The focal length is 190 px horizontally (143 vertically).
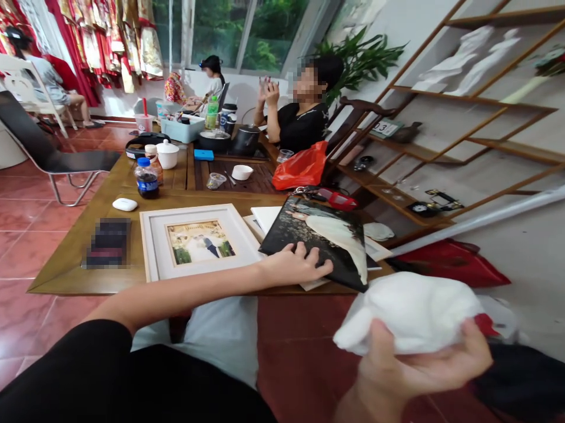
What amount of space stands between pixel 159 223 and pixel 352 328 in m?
0.406

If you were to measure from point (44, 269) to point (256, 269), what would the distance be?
1.332ft

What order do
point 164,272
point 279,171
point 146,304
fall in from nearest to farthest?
point 146,304
point 164,272
point 279,171

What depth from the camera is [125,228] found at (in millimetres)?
374

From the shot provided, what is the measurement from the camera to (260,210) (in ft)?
1.850

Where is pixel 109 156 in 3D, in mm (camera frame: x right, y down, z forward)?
(-1415, -657, 1226)

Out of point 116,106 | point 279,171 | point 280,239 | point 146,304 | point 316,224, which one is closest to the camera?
point 146,304

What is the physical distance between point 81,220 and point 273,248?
476mm

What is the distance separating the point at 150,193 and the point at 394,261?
183.8 centimetres

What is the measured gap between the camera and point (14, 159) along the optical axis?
98.1 cm

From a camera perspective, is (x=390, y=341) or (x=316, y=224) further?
(x=316, y=224)

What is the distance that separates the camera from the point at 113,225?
1.171 feet

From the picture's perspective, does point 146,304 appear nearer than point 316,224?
Yes

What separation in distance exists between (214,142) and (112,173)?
1.903ft

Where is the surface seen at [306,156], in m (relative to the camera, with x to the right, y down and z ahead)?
(0.079, -0.275, 0.823)

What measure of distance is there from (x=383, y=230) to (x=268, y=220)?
1671mm

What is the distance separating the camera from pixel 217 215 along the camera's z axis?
483 millimetres

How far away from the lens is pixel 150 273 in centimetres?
28.5

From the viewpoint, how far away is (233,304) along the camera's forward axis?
47.8 cm

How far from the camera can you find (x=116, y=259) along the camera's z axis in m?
0.300

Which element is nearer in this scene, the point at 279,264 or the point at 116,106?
the point at 279,264

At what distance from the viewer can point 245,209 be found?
1.850 feet

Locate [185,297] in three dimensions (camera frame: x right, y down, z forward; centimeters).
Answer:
(-12.2, 15.8, 22.6)
